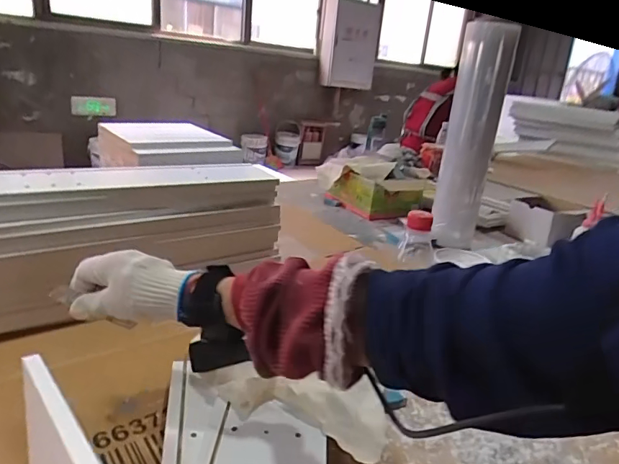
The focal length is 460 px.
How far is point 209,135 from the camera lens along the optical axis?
235.2 centimetres

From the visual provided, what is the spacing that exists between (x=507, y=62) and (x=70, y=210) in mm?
933

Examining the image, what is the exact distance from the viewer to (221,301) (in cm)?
41.1

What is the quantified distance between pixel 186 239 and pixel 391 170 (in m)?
0.762

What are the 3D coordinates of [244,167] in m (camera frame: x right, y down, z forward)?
(-0.124, -0.123, 0.881)

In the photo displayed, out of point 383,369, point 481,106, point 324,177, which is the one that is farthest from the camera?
point 324,177

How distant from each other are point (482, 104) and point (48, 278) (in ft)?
2.976

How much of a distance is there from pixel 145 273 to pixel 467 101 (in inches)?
34.49

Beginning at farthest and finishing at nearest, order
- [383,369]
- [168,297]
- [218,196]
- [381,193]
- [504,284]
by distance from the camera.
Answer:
[381,193] → [218,196] → [168,297] → [383,369] → [504,284]

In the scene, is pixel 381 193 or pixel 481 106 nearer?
pixel 481 106

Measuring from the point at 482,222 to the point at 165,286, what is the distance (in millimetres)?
1059

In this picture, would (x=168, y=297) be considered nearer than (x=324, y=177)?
Yes

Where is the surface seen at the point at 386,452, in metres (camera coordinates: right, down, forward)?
(0.082, 0.237, 0.497)

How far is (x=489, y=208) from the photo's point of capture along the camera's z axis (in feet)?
4.545

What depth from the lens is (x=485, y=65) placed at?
1006 mm

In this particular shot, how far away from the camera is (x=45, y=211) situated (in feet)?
1.977

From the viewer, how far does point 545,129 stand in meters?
2.343

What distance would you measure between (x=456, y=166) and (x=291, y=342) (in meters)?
0.846

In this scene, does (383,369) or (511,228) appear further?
(511,228)

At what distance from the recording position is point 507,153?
222.8cm

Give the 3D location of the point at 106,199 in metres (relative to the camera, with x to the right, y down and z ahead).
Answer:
(-0.280, -0.045, 0.640)

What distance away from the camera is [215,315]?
417 millimetres

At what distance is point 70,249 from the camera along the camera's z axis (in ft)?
2.043
